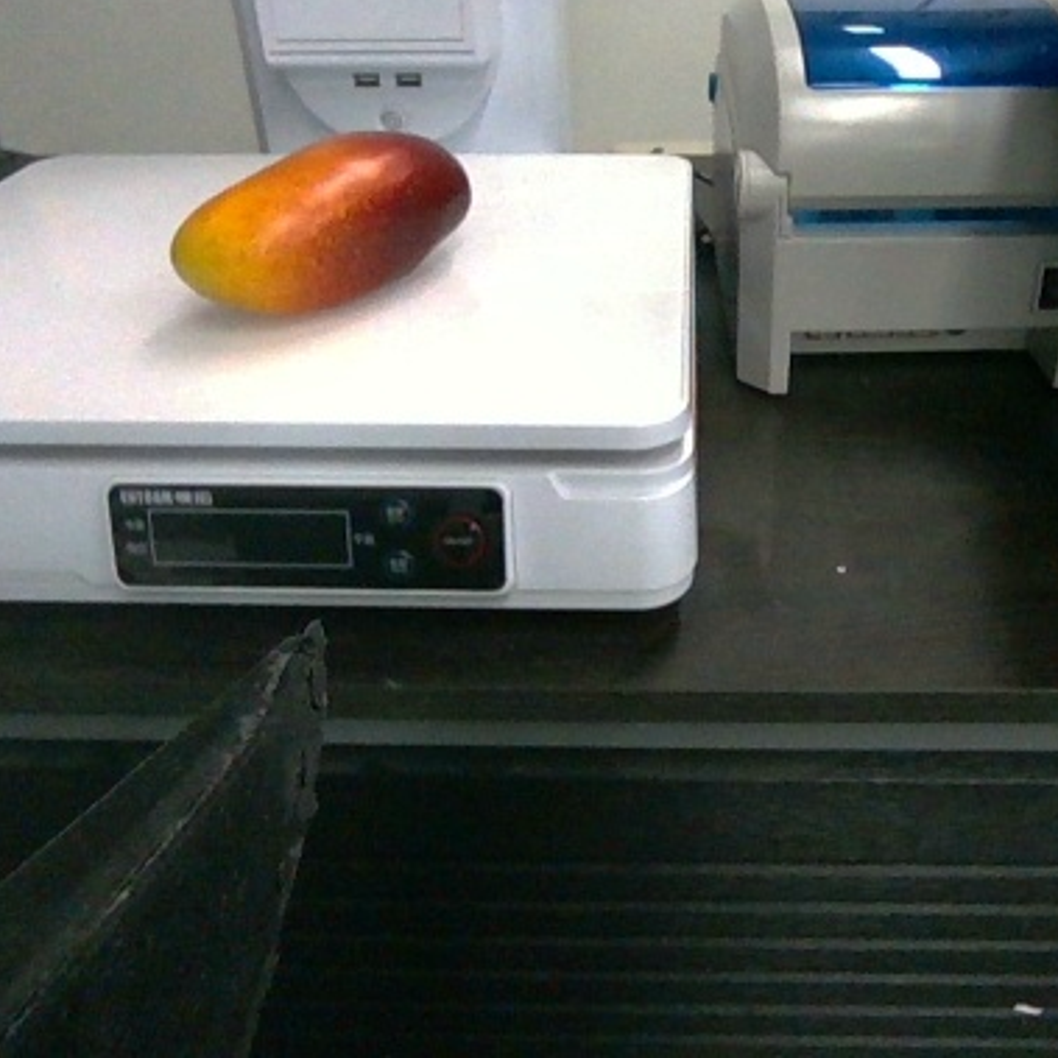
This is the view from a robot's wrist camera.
> If you faced the camera, which of your ears, right or left, would be nearer to the dark red mango?
right
> Would the dark red mango sit on the left once the photo is rotated through 180 degrees?
no
> If the scale at (93, 347) were pushed sideways toward the image's middle, would it go left or right?
right
